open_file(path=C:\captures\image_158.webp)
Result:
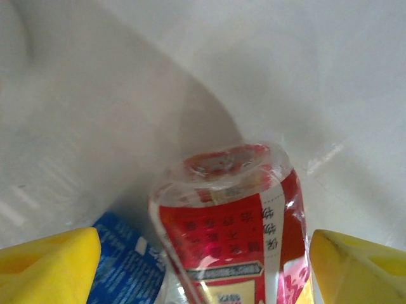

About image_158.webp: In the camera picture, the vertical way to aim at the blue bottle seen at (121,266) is down.
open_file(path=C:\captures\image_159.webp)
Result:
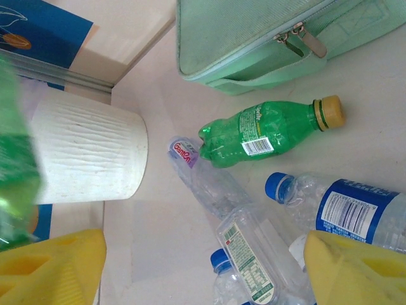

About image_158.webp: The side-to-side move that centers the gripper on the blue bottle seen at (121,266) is 4.1 centimeters left.
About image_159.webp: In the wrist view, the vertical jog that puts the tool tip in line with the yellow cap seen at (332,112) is 0.4 centimeters up.
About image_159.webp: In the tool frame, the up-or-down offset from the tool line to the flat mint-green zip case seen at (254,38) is 6.3 centimeters up.
